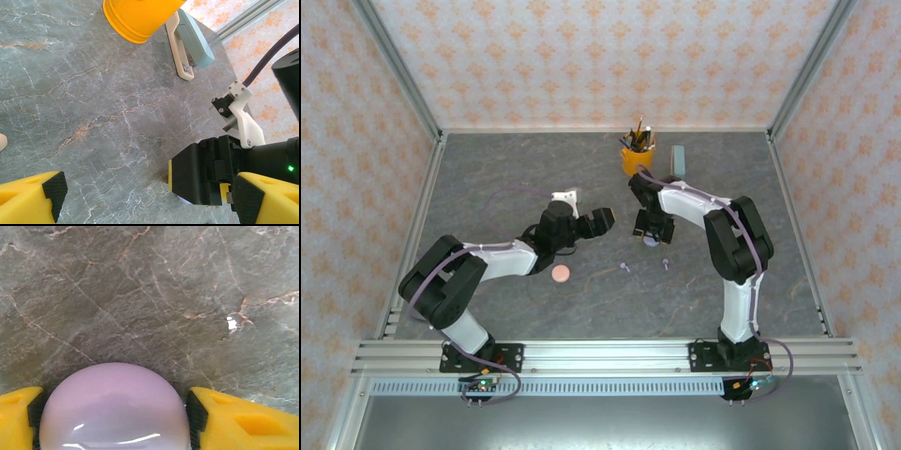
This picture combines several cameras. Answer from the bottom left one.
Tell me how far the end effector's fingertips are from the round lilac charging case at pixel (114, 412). About 1.9 cm straight-line.
